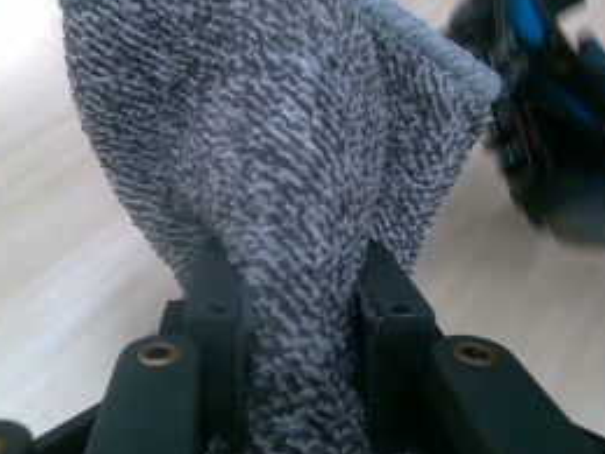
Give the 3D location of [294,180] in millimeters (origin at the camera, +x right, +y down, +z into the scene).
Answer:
(-2, -8, 86)

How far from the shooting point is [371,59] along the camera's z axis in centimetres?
9.7

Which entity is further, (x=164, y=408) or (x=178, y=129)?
(x=178, y=129)

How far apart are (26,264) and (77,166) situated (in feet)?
0.160

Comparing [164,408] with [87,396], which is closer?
[164,408]

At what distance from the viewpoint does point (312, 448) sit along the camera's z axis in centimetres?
7.9

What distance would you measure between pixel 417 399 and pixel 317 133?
0.046 m

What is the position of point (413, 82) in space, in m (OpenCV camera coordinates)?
(0.021, -0.028, 0.103)

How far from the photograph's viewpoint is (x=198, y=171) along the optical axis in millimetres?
93

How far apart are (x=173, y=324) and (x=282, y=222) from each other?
2.6 cm

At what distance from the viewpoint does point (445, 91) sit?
10.5 cm

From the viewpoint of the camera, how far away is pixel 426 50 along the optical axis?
0.103 meters

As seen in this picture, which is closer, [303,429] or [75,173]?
[303,429]

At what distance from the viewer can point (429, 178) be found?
0.110 m

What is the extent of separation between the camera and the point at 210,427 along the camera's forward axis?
7.5 centimetres

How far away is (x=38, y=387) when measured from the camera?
0.167 metres

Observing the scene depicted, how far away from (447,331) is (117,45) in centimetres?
18.3

